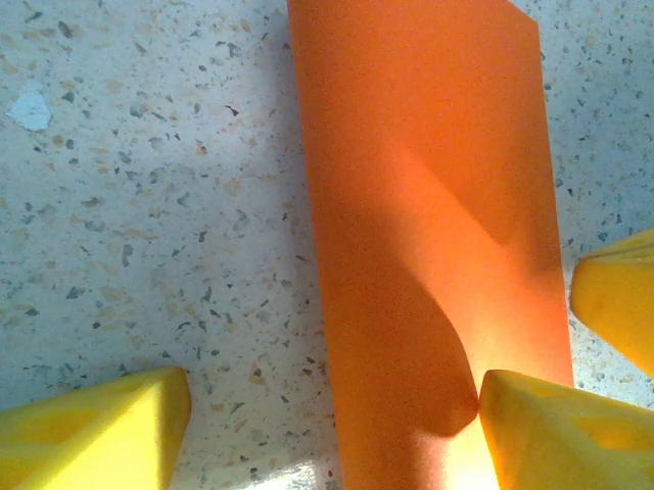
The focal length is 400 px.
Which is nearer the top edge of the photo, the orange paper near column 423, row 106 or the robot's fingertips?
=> the orange paper near column 423, row 106
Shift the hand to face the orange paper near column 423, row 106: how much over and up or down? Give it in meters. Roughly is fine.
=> 0.02 m to the right, 0.06 m up
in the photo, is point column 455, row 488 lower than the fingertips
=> yes
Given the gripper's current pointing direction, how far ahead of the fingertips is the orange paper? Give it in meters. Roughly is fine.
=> 0.04 m
